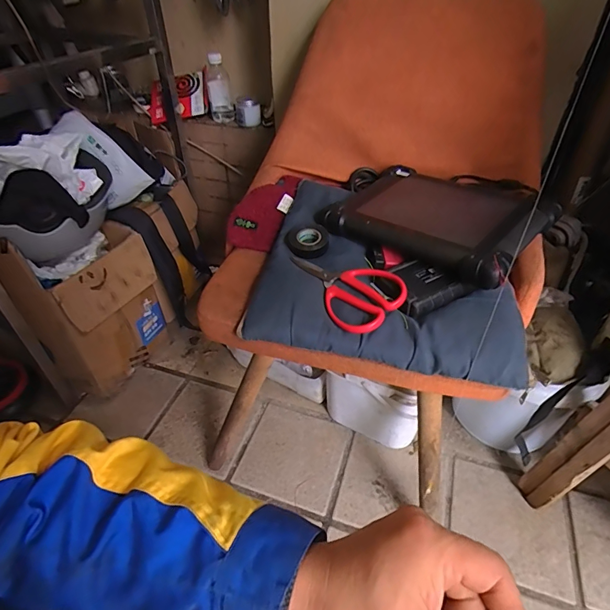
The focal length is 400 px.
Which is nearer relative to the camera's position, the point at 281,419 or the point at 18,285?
the point at 18,285

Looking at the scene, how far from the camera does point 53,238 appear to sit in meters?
0.718

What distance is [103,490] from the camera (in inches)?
11.47

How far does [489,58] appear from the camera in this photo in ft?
2.202

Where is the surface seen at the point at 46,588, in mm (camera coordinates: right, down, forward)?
(-173, 190, 268)

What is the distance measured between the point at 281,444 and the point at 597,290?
0.741m

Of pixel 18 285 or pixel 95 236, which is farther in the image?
pixel 95 236

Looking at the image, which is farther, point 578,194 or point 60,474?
point 578,194

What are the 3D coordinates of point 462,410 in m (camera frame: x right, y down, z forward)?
(0.340, 0.229, 0.863)

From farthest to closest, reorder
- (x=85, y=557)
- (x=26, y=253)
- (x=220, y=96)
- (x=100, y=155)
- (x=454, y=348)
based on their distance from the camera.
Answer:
(x=220, y=96) → (x=100, y=155) → (x=26, y=253) → (x=454, y=348) → (x=85, y=557)

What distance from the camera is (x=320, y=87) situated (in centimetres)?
72.2

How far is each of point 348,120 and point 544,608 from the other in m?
0.886

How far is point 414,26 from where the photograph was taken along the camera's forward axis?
0.703 meters

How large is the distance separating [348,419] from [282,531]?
24.24 inches

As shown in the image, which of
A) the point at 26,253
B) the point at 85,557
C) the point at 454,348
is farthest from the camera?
the point at 26,253

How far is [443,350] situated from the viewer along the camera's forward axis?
0.479 meters

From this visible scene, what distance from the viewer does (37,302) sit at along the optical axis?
2.504ft

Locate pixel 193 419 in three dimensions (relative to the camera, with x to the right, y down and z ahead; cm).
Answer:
(-25.3, 26.0, 91.0)

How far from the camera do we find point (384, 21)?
2.318ft

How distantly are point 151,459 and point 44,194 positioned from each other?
0.599 meters

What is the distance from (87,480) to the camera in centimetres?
28.9

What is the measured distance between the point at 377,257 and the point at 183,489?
0.420m

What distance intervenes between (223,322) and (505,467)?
66.2 cm
